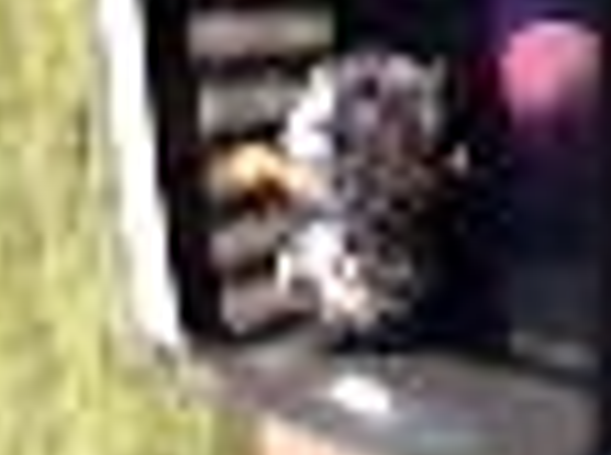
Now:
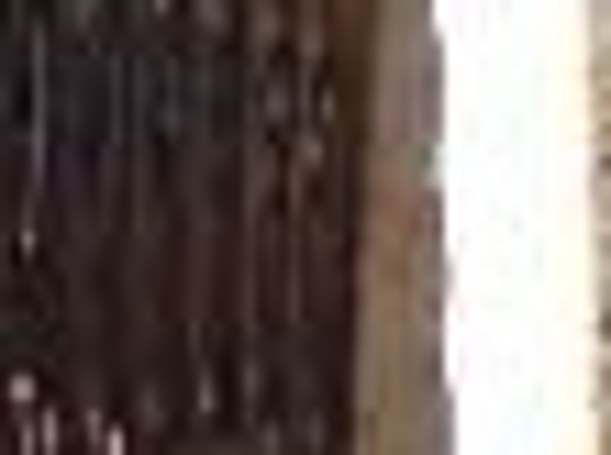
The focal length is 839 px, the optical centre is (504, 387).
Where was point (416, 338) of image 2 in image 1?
out of view
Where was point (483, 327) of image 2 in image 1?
out of view
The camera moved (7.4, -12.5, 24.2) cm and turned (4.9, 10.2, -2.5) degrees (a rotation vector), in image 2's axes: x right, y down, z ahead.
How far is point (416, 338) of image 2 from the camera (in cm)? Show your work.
Match in image 1: out of view, so can't triangulate
Depth ~ 12.9 cm
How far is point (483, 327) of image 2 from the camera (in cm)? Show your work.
Match in image 1: out of view, so can't triangulate
Depth ~ 12.3 cm
